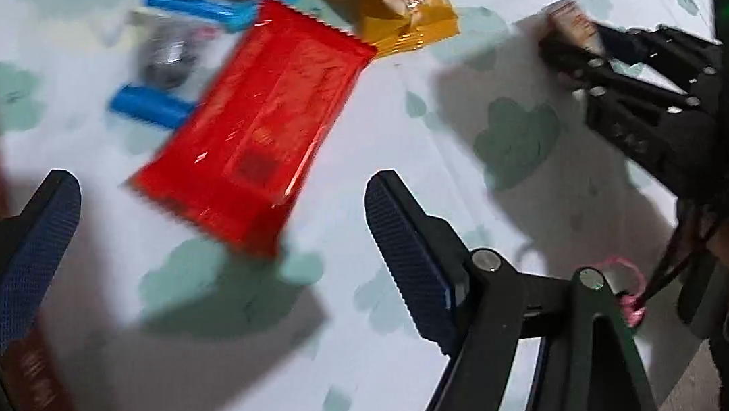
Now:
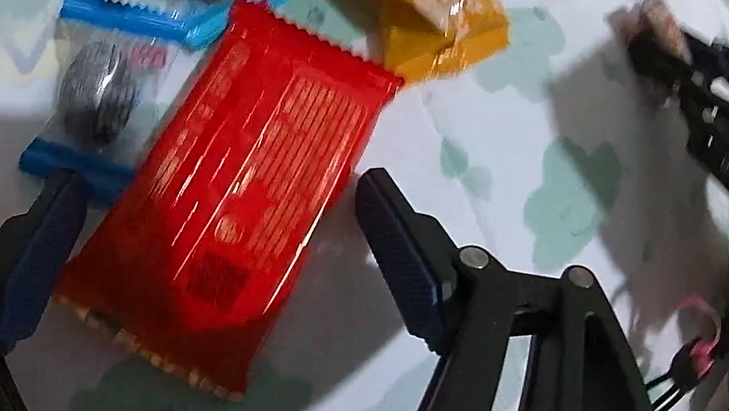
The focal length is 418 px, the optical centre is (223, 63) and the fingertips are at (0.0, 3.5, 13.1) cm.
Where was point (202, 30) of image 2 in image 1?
[240, 17]
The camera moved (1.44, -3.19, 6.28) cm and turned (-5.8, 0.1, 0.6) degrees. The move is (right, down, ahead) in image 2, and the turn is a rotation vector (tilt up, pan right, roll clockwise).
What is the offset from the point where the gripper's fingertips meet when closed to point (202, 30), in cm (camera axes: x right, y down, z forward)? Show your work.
Match in image 1: (240, 17)
Lens distortion: small
Without the rotation = (240, 17) rotated by (5.8, -0.1, -0.6) degrees = (239, -27)
Parallax in y = -27 − 30 = -57 px
Pixels from centre = -27 − 63 = -90 px
Depth = (focal length × move down − pixels from centre × move ahead) ÷ parallax = (418 × (-3.19) − (-90) × 6.28) ÷ (-57) = (-1333.42 − (-565.2)) ÷ (-57) = -768.22 ÷ (-57) = 13.5 cm
Right of the camera = (x − centre x) × depth ÷ focal length = (202 − 223) × 13.5 ÷ 418 = -0.7 cm
Down from the camera = (y − centre y) × depth ÷ focal length = (30 − 63) × 13.5 ÷ 418 = -1.1 cm
Offset = (right, down, depth) − fingertips = (-0.7, -1.1, 13.5) − (0.0, 3.5, 13.1) = (-0.7, -4.6, 0.4) cm
If I closed now, would that point be between the fingertips? no
